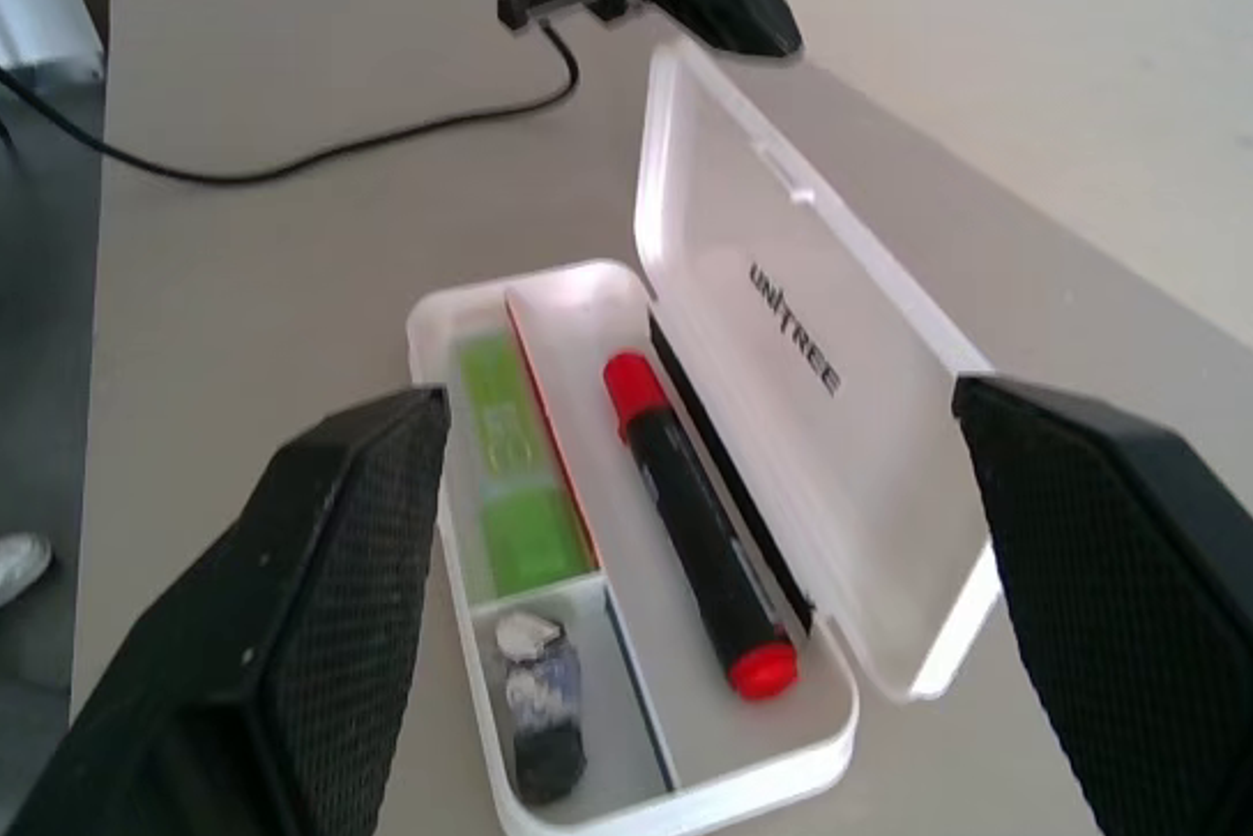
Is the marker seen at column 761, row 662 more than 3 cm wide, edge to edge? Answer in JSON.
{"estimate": false}
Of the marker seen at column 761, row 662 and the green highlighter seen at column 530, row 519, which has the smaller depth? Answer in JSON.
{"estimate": "marker"}
